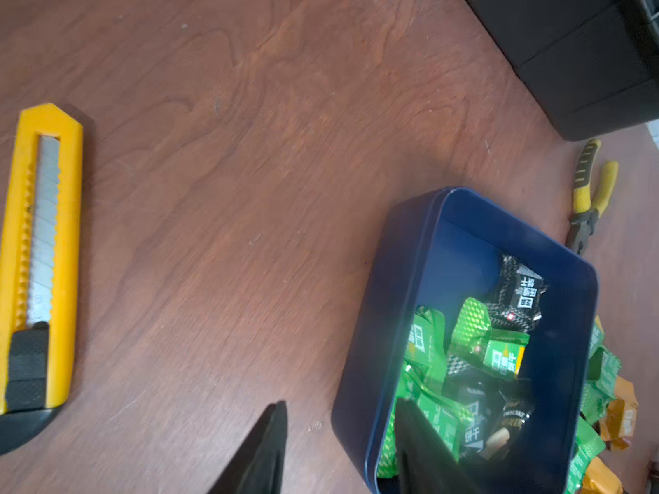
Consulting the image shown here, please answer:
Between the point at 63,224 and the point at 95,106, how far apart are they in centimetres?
6.5

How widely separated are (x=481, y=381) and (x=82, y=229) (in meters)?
0.288

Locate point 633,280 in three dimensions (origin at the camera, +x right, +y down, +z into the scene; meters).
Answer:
(0.416, 0.042, 0.353)

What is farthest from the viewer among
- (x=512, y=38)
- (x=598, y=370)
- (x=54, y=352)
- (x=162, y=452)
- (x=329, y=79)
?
(x=598, y=370)

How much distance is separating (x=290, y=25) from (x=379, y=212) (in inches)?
5.52

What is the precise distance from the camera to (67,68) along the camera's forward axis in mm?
158

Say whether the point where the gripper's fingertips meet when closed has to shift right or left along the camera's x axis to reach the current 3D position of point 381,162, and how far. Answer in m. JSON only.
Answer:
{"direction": "right", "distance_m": 0.037}

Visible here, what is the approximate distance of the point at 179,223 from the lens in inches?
6.81

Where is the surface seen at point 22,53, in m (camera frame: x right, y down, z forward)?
(-0.156, -0.093, 0.152)

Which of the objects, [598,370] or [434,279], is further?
[598,370]

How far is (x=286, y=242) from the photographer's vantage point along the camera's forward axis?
19.4cm

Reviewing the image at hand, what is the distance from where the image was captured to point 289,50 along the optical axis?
0.199 meters

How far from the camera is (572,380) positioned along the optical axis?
0.695ft

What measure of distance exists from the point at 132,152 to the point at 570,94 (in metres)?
0.371

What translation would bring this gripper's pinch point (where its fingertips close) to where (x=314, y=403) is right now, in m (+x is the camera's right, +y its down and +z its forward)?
(-0.015, 0.053, 0.103)

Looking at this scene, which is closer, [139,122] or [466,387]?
[139,122]

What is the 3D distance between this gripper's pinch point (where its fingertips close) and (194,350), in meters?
0.118

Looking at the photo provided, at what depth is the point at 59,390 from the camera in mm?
142

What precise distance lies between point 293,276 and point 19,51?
0.180m

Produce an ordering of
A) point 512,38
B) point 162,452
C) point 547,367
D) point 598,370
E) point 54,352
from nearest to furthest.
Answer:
1. point 54,352
2. point 162,452
3. point 547,367
4. point 512,38
5. point 598,370

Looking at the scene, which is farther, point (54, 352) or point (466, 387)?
point (466, 387)

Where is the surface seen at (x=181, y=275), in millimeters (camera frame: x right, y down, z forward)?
(-89, 16, 173)

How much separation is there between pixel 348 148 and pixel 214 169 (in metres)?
0.096

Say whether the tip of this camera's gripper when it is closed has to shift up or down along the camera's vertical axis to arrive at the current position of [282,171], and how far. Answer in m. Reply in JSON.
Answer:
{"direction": "up", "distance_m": 0.101}

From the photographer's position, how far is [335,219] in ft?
0.676

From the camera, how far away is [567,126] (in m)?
0.287

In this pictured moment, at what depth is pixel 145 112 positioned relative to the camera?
169mm
